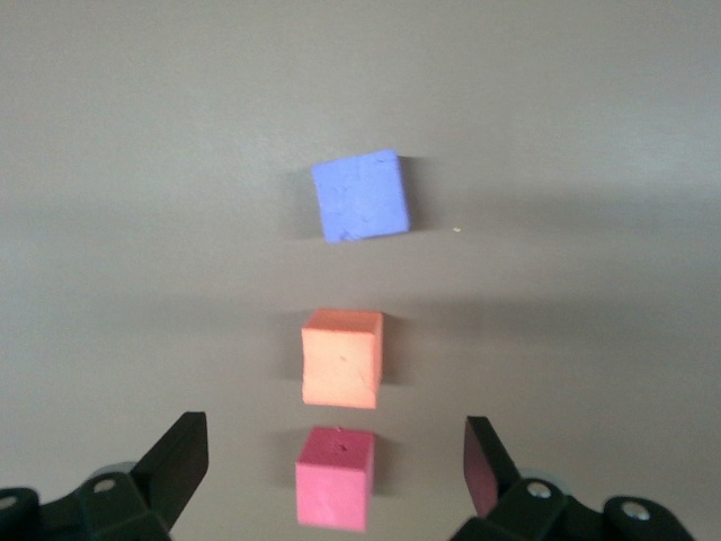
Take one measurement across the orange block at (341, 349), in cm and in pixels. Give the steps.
True size ≈ 8.1 cm
Edges: (340, 405), (342, 310)
Size in the image = √((342 − 340)² + (405 − 310)²) = 95 px
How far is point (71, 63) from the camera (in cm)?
38.2
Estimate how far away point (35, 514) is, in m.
0.098
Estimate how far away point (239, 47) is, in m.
0.361
